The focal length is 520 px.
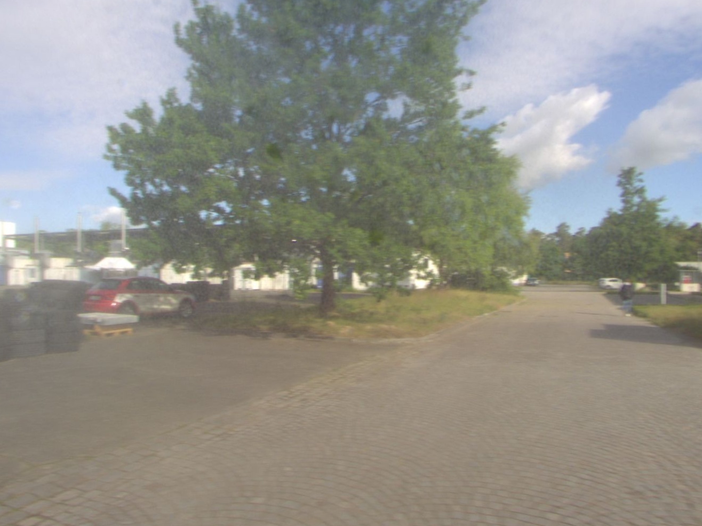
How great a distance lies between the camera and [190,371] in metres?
8.31

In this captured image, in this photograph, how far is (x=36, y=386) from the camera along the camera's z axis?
692 cm

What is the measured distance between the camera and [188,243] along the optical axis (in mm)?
16676

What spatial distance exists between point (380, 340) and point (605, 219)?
5874 cm

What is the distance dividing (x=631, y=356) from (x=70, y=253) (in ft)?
259

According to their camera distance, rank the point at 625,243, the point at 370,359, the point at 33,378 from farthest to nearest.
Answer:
the point at 625,243, the point at 370,359, the point at 33,378

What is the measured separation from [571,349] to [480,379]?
4.42m

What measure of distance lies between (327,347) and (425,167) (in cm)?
502

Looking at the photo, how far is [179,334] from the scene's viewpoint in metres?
13.6

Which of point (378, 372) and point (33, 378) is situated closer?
point (33, 378)

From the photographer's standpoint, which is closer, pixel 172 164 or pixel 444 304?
pixel 172 164

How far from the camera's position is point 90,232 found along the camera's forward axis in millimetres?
69688

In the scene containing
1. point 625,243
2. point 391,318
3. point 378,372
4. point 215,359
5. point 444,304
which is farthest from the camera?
point 625,243

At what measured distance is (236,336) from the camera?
13381 mm

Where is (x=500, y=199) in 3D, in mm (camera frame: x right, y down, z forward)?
(8527, -3505, 30419)

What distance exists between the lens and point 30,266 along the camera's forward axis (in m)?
71.5

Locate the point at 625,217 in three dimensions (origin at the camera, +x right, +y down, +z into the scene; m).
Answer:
(30.51, -4.90, 59.63)

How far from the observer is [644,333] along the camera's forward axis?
590 inches

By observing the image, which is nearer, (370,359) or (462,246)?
(370,359)

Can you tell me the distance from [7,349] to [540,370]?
935 centimetres

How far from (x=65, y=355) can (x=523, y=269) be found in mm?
34256

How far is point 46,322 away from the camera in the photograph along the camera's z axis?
1007cm

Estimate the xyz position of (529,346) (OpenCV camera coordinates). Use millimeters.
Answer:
(4080, 1847, 12106)
